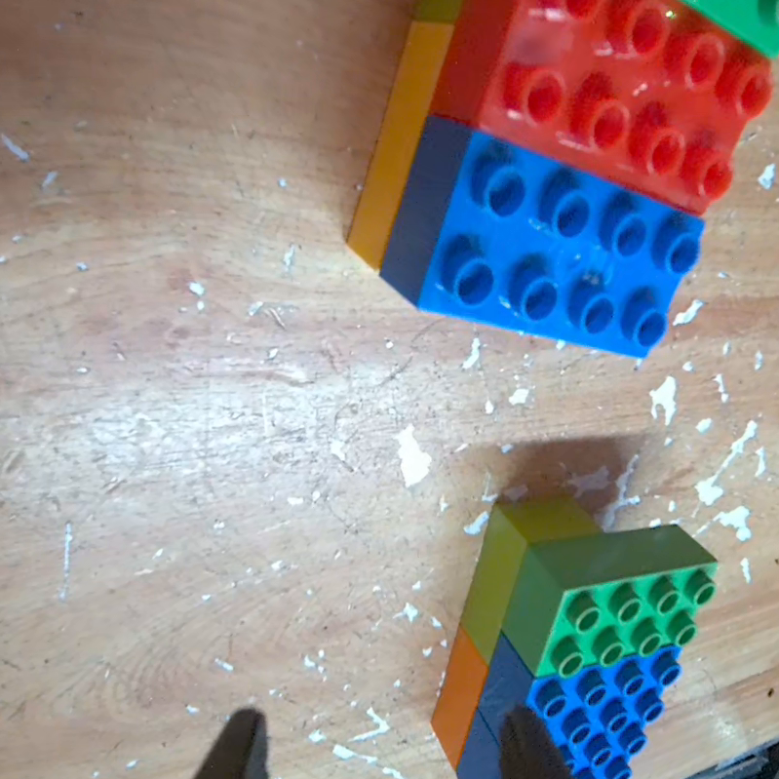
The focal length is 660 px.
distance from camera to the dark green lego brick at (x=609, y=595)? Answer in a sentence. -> The distance between the camera and the dark green lego brick at (x=609, y=595) comes out to 19.2 cm.
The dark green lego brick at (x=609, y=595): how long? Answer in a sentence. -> A ruler laid along the dark green lego brick at (x=609, y=595) would read about 6.7 cm.
